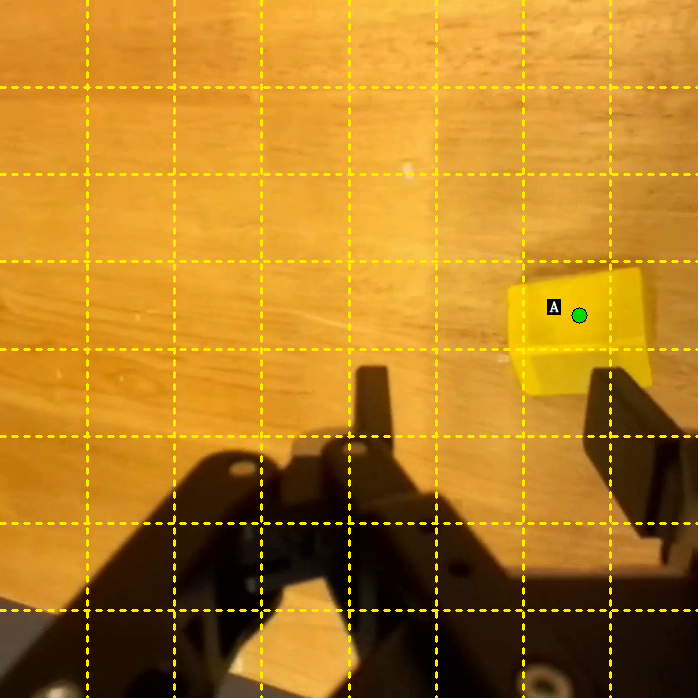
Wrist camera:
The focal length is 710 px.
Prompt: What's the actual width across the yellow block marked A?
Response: 4.5 centimetres

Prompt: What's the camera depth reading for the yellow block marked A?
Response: 22.5 centimetres

